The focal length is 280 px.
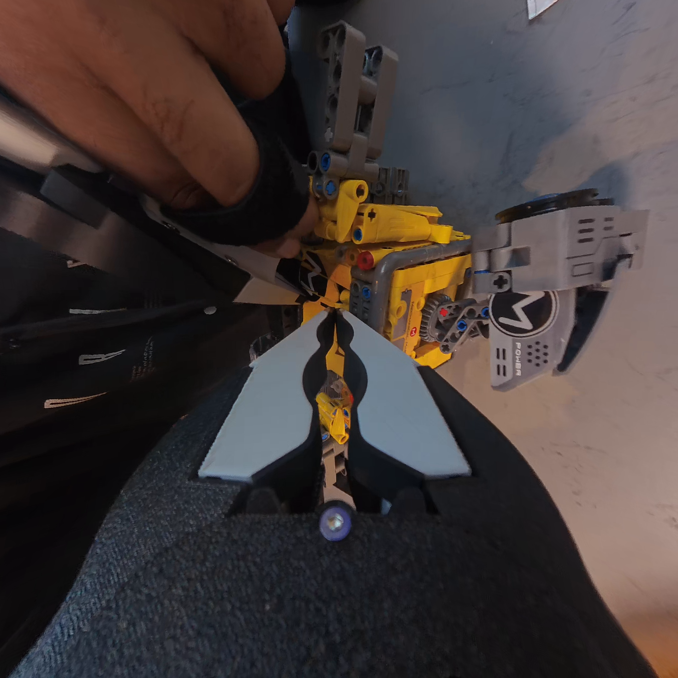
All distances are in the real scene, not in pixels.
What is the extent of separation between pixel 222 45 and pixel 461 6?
169 millimetres

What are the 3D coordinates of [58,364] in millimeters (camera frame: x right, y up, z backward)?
(-197, -18, -200)

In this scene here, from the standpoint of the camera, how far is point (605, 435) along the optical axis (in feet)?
0.530

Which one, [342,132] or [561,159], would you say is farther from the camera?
[561,159]

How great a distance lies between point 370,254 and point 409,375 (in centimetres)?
5.9

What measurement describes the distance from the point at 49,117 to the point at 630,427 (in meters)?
0.256

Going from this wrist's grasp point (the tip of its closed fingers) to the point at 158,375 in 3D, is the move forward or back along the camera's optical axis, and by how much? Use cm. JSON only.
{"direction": "forward", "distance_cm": 9.1}

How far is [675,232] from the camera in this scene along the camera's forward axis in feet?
0.397

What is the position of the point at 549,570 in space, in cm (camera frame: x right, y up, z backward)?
(3.6, -4.0, -4.9)

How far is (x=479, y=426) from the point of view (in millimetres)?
75

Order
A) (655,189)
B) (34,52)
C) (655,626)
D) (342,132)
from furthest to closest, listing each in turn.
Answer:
(655,626) → (655,189) → (342,132) → (34,52)

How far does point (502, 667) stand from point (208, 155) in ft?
0.346

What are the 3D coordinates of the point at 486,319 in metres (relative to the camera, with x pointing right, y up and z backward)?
(0.079, 0.011, -0.152)

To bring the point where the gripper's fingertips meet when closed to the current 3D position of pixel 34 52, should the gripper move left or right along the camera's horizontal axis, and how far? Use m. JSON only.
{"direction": "left", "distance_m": 0.058}

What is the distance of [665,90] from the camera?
0.113 meters

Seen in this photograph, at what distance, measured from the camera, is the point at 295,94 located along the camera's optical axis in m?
0.272

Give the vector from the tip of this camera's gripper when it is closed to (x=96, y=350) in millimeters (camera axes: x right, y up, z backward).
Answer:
(-182, -23, -61)

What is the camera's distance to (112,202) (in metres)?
0.072

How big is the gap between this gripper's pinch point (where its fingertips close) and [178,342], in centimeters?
16.5

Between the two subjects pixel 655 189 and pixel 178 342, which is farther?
pixel 178 342

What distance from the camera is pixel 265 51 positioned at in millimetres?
75

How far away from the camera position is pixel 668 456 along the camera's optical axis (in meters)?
0.144

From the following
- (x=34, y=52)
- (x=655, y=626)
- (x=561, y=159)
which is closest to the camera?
(x=34, y=52)

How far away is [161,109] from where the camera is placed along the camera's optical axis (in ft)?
0.202

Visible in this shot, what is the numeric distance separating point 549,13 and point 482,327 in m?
0.146

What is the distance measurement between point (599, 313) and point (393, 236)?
8.0 cm

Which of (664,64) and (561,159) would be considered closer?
(664,64)
